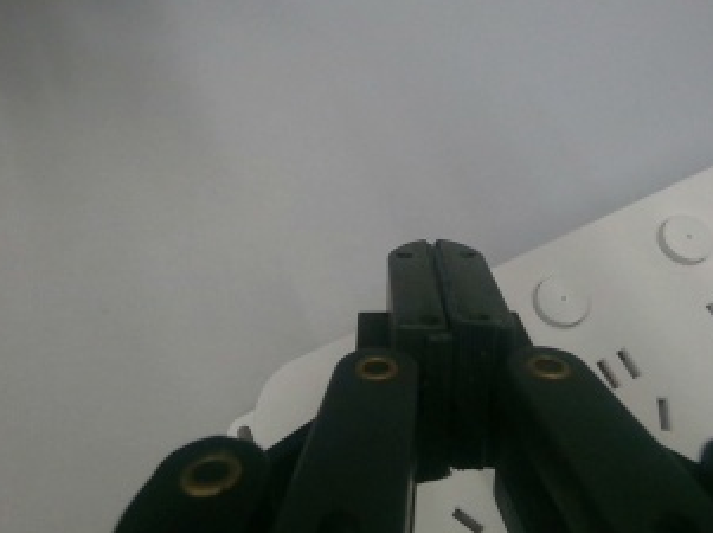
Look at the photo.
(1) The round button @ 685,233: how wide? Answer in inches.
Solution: approx. 0.6 in
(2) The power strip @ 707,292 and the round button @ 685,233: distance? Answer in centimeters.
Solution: approx. 1.7 cm
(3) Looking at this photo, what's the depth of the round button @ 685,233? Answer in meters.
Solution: approx. 0.144 m
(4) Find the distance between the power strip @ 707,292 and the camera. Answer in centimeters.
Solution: approx. 13.8 cm
